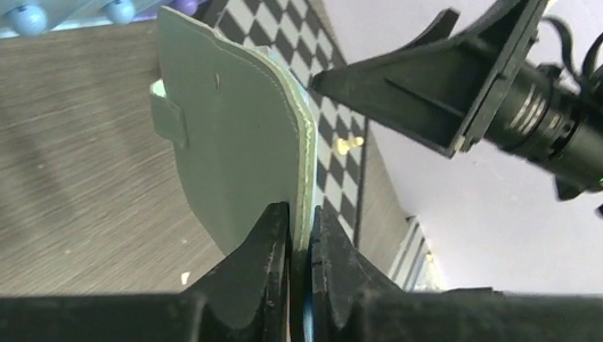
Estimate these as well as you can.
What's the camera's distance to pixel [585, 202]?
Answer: 30.1 inches
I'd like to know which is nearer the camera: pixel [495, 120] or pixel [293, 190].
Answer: pixel [293, 190]
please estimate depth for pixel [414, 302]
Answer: 1.3 inches
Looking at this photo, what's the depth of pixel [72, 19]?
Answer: 12.7 inches
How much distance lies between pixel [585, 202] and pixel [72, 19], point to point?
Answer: 29.8 inches
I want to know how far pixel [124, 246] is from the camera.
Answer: 12.9 inches
